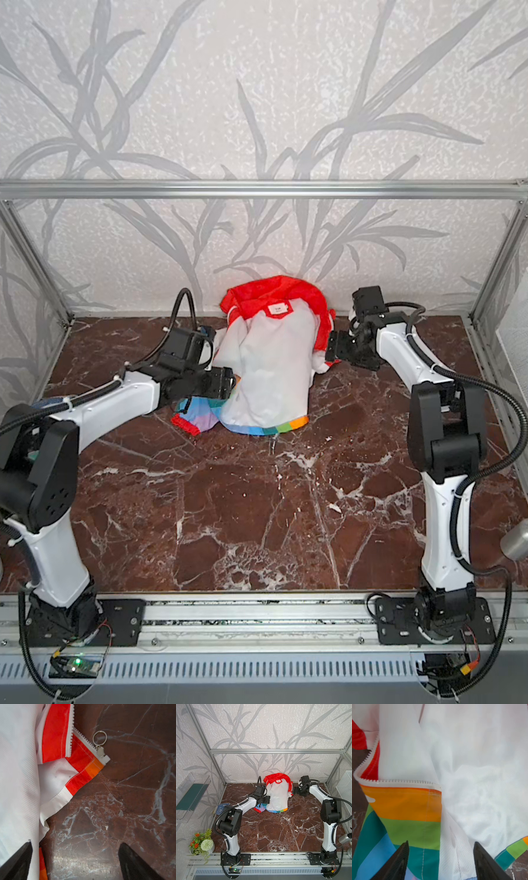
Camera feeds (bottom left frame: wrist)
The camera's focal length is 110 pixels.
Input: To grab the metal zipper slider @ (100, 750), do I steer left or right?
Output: right
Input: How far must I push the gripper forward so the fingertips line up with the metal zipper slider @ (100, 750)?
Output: 3.8 inches
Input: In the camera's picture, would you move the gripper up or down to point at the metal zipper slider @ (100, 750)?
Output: up
